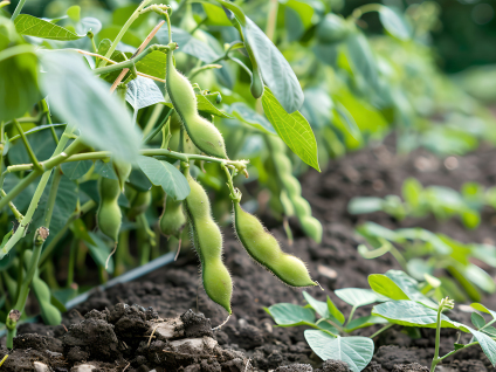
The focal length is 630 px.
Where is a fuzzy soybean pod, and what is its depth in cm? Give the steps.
Location: (208, 246)
Opposite edges: (187, 173), (228, 312)
Size in the image = √((228 − 187)² + (312 − 173)²) = 145 px
True size ≈ 6.9 cm
Depth = focal length × true size ÷ size in the image = 630 × 6.9 ÷ 145 = 30.0 cm
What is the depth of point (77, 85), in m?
0.198
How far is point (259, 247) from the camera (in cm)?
30.3
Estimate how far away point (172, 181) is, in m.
0.273
